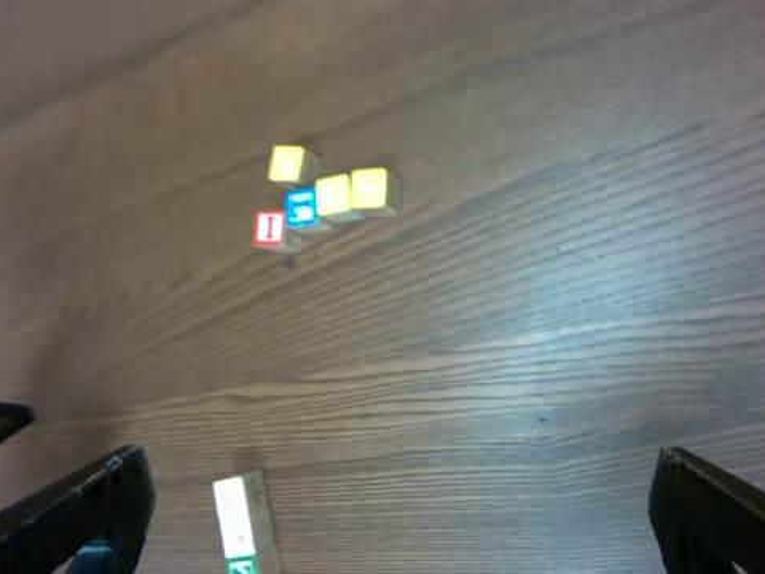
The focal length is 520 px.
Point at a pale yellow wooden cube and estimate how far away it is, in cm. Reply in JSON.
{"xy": [373, 182], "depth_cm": 40.4}
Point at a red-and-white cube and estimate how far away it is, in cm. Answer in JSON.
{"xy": [273, 238], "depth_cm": 43.4}
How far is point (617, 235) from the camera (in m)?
0.361
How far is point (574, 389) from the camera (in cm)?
36.0
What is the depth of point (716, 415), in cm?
32.6
